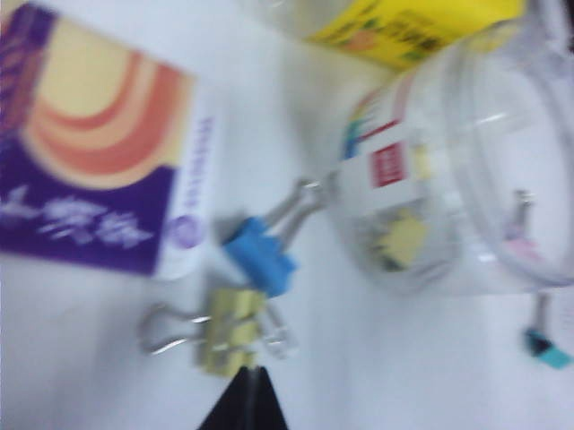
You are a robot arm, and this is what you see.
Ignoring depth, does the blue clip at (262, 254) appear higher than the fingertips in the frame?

yes

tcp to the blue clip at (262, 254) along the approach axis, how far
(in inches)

1.9

